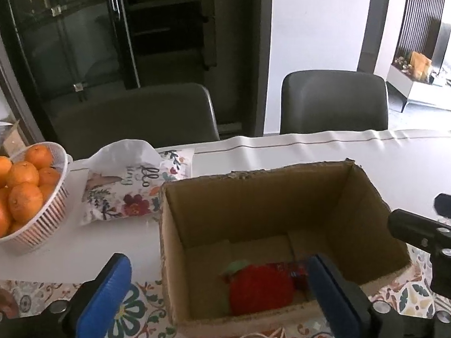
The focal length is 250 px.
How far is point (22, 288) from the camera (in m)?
0.314
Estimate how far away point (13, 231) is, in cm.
31.2
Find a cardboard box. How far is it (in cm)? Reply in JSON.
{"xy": [299, 211], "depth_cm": 32.8}
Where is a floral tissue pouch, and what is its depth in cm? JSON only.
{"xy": [128, 193], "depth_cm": 37.9}
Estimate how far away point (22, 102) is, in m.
1.119
